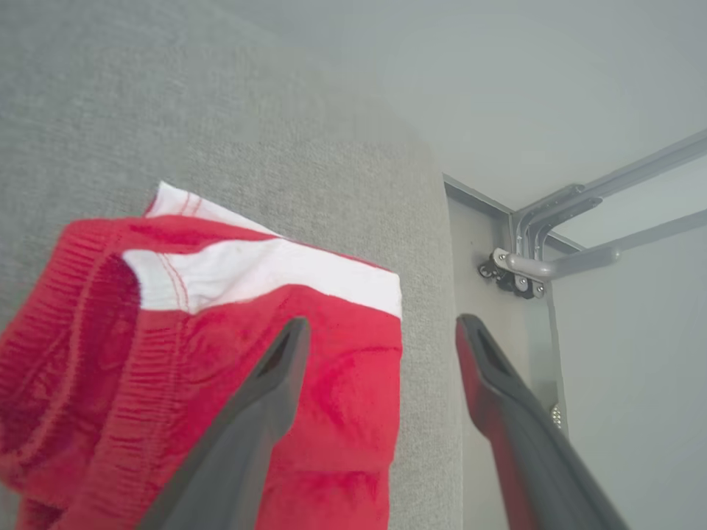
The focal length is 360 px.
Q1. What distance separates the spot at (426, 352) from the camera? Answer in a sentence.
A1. Along the camera's viewing axis, the spot at (426, 352) is 23 centimetres out.

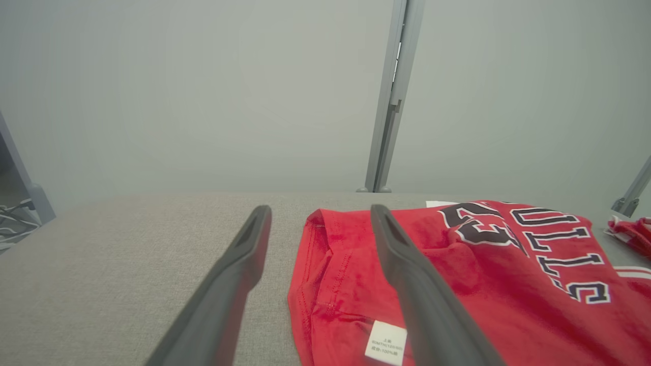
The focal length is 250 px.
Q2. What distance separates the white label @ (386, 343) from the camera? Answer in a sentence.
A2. Along the camera's viewing axis, the white label @ (386, 343) is 18 centimetres out.

